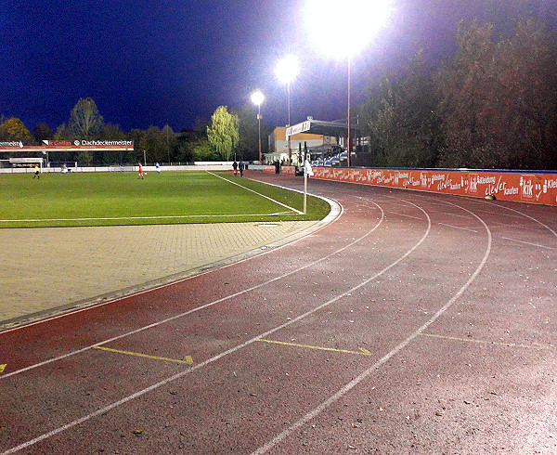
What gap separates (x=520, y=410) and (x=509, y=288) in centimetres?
429

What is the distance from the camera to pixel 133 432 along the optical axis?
3869mm

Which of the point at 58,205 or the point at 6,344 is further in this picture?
the point at 58,205

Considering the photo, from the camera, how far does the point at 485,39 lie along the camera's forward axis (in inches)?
1454

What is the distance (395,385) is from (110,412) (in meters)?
2.51

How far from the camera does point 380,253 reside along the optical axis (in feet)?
36.2

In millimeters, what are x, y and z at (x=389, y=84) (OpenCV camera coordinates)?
(10962, -14172, 50094)

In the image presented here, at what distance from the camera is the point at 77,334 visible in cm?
612

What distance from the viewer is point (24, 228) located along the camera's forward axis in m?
15.1

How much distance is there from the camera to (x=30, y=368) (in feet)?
16.8

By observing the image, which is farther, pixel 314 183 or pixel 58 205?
pixel 314 183

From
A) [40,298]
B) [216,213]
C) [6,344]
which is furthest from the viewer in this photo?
[216,213]

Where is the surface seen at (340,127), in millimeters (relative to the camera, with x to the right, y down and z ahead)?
(6941, -11220, 57000)

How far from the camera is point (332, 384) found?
4684 millimetres

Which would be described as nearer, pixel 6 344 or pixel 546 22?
pixel 6 344

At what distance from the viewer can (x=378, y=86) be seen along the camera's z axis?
55.7m

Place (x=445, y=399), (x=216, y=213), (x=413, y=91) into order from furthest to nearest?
(x=413, y=91) → (x=216, y=213) → (x=445, y=399)

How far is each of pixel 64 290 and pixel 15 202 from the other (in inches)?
752

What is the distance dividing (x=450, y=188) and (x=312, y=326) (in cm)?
2465

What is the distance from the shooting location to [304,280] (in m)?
8.71

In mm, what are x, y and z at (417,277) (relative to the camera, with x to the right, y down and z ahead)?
(2436, 872, 8898)

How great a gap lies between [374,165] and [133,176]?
30.6 meters

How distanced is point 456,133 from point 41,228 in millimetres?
31964
